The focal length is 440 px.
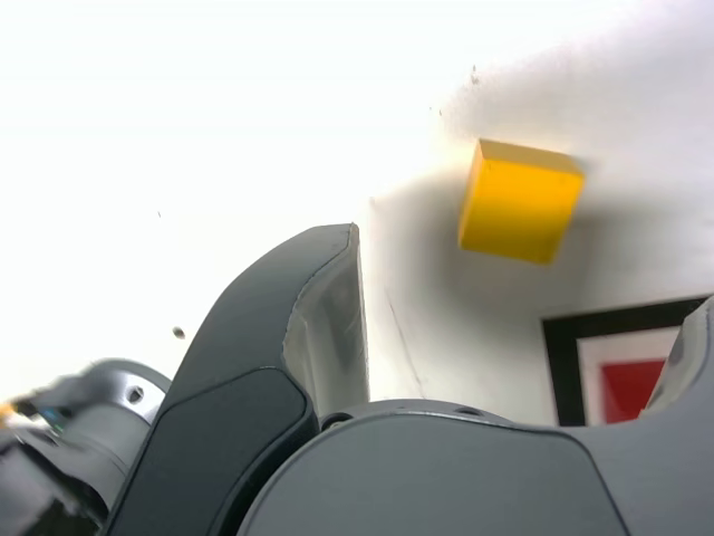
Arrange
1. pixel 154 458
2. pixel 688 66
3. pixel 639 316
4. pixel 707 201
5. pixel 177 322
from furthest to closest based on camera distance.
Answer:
pixel 177 322, pixel 639 316, pixel 707 201, pixel 688 66, pixel 154 458

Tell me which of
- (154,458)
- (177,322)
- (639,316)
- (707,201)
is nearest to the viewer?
(154,458)

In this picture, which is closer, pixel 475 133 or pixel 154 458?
pixel 154 458

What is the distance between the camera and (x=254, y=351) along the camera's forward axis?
0.08 meters

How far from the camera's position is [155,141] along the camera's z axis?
0.782 ft

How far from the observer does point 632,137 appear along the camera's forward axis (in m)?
0.19

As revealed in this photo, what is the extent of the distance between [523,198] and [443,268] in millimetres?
73

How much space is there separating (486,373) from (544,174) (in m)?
0.14

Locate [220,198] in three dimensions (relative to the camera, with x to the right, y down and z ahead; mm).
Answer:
(-75, -40, 246)

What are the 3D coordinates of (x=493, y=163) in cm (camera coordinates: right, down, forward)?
(5.5, -4.1, 17.0)

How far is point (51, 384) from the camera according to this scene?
337 millimetres

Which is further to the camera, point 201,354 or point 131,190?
point 131,190

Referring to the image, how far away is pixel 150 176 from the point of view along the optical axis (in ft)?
0.82

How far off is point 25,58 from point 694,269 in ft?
1.19

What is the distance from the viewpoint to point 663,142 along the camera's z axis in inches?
7.49

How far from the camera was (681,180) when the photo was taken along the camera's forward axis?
0.20m

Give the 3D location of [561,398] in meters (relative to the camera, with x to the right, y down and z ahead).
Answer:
(0.126, 0.079, 0.263)

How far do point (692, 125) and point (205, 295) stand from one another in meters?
0.27

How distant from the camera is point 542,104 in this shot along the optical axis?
193 mm

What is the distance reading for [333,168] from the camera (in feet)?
0.74

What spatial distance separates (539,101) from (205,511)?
0.20m

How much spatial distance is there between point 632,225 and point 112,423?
0.34 m

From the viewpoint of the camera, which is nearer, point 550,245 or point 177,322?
point 550,245
